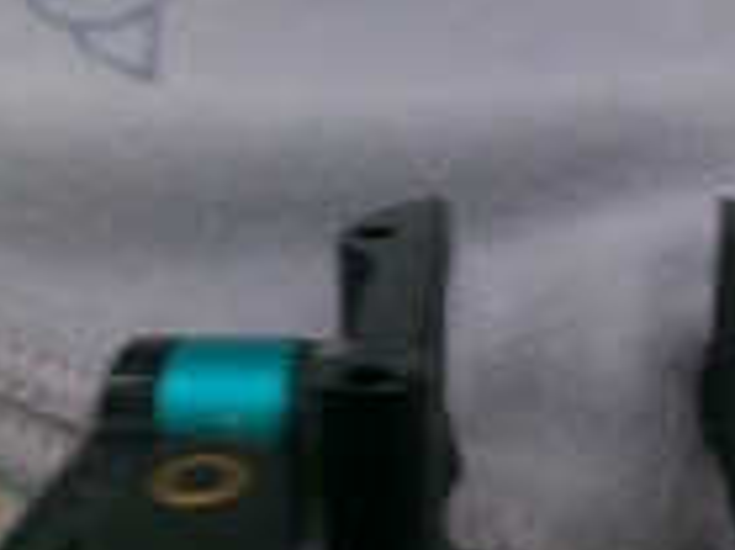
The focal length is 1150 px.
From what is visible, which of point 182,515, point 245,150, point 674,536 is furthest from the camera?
point 245,150

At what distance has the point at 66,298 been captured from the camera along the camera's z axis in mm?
110

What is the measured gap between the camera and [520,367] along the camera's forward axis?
0.10 metres

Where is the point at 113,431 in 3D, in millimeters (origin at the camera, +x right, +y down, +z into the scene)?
(-18, 11, 83)

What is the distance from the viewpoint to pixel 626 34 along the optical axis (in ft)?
0.46

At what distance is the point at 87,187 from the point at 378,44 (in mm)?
39

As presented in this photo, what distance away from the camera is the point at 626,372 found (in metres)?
0.10

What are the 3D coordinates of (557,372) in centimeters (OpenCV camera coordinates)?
(1.8, 0.9, 10.5)

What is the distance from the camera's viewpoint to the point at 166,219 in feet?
0.38

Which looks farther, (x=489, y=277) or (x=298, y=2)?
(x=298, y=2)

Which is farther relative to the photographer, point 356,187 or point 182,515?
point 356,187

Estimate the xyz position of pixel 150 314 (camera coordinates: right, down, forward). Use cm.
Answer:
(-2.0, 0.4, 11.0)

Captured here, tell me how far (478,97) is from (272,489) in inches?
2.62

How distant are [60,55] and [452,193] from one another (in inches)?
1.79

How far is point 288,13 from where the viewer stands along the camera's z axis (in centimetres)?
13.6

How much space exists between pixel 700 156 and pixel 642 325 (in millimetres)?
29

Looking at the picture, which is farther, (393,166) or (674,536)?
(393,166)

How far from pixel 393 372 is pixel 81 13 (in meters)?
0.08

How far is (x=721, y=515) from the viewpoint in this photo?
0.10 metres

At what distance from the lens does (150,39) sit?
13.1 centimetres

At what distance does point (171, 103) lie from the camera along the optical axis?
123 millimetres

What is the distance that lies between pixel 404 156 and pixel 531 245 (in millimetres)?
17

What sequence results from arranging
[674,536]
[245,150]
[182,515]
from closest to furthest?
[182,515] < [674,536] < [245,150]
